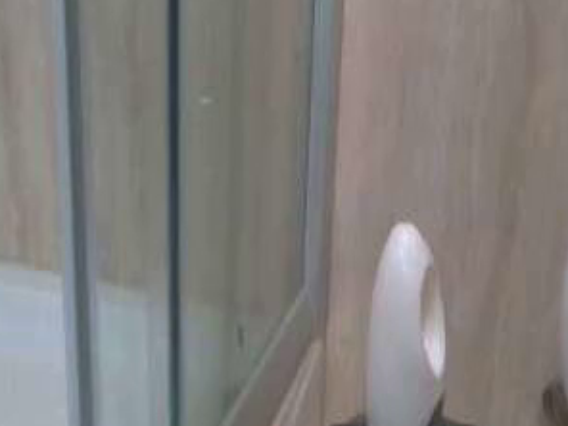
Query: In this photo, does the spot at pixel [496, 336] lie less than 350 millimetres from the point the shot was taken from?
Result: No.
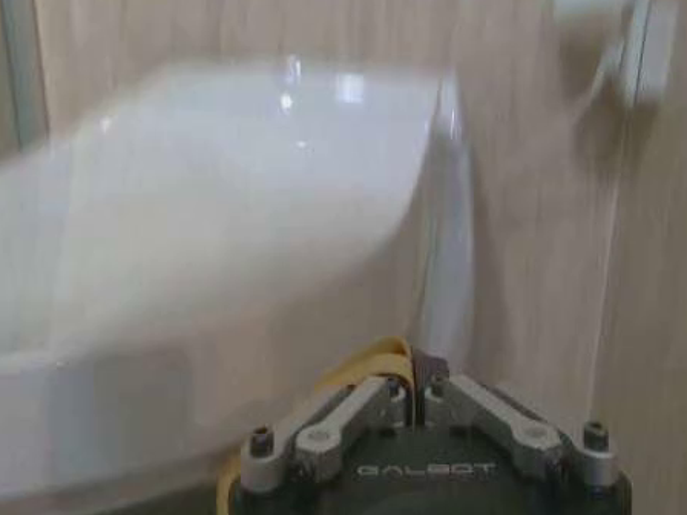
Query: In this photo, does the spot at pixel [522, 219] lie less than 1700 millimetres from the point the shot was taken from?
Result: Yes.
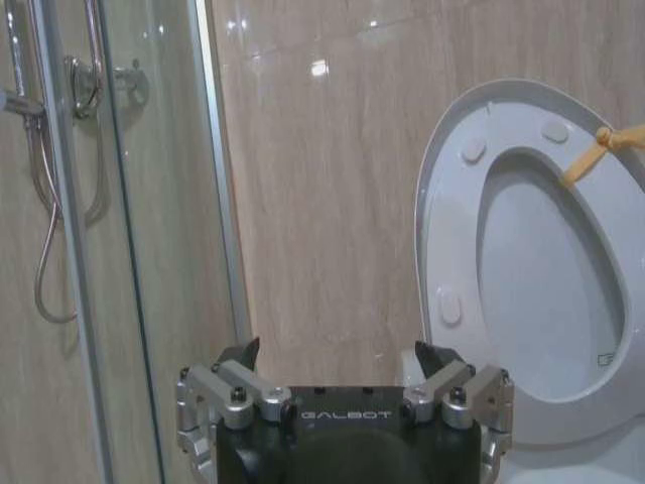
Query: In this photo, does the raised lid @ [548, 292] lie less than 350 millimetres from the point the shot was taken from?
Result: No.
